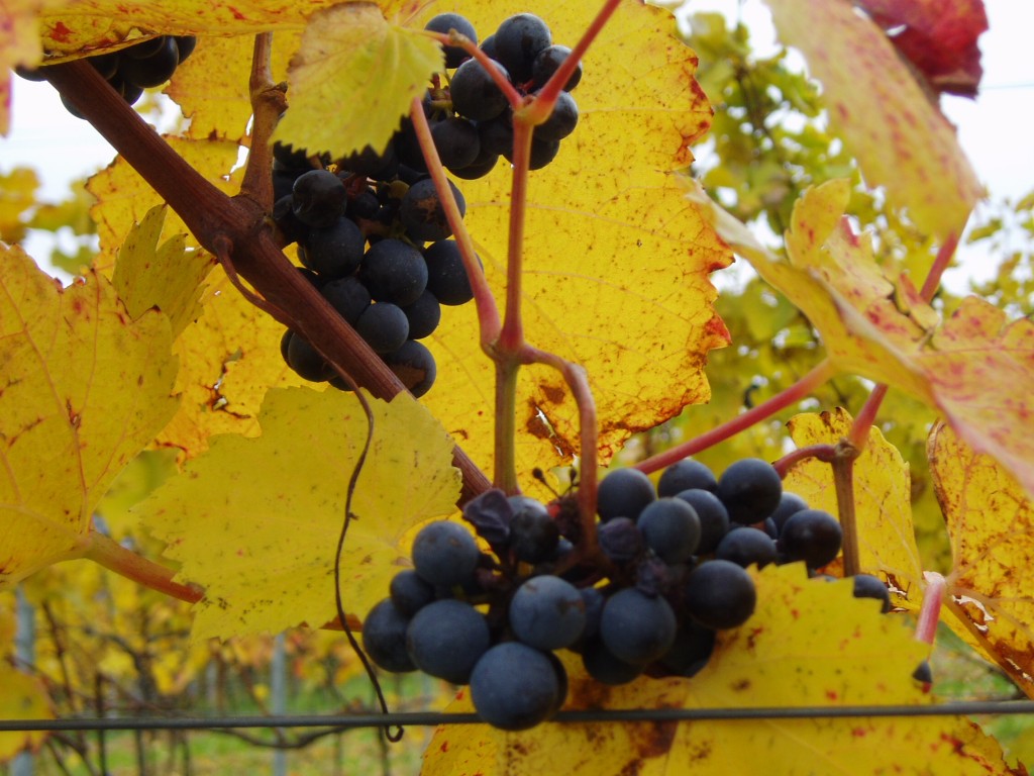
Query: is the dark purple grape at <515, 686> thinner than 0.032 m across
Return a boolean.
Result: true
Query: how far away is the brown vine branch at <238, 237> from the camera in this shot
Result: It's 0.30 m away.
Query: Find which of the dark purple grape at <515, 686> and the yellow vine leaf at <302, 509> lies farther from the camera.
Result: The more distant is the yellow vine leaf.
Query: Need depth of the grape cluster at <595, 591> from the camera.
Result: The grape cluster at <595, 591> sits about 0.23 m away.
